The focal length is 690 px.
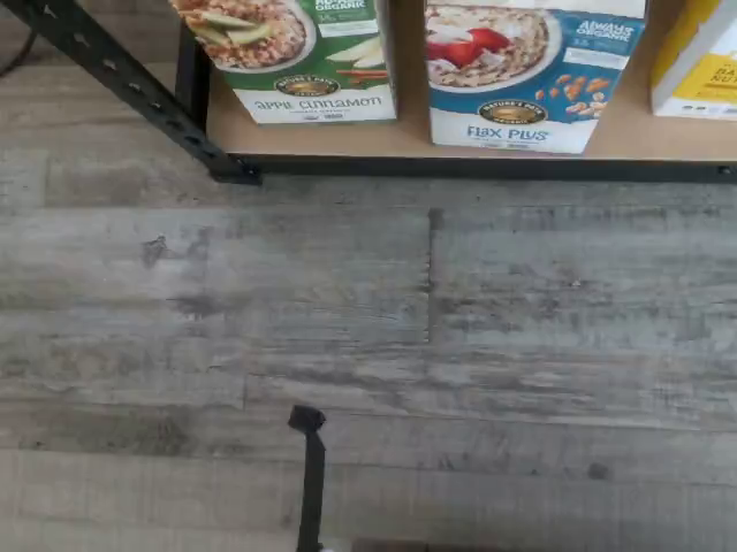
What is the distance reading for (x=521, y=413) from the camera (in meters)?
0.642

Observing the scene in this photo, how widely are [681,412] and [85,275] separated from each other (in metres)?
0.589

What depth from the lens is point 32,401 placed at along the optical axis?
2.311 ft

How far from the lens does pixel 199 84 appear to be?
0.603m

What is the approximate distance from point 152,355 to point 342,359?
0.630 ft

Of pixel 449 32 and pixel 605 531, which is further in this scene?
pixel 605 531

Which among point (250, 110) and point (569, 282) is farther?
point (569, 282)

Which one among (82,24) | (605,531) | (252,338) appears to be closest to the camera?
(82,24)

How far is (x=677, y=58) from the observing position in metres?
0.518

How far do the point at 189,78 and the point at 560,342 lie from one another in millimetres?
400

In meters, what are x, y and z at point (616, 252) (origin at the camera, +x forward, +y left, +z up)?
(0.647, -0.221, 0.034)

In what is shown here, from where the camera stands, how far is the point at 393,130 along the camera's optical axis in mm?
605

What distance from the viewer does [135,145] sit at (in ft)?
2.362

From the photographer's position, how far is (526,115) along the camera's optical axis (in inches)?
20.12

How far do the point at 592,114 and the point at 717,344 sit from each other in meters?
0.266

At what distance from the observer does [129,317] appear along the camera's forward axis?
701 millimetres

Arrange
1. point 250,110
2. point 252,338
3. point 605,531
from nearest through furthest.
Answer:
1. point 250,110
2. point 605,531
3. point 252,338

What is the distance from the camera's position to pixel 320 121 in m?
0.601

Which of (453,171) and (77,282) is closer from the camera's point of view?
(453,171)

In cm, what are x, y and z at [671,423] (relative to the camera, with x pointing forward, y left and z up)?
(62.5, -26.3, -12.1)

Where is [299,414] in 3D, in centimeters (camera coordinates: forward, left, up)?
(66.9, 7.5, -12.1)

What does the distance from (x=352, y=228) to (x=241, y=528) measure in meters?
0.307
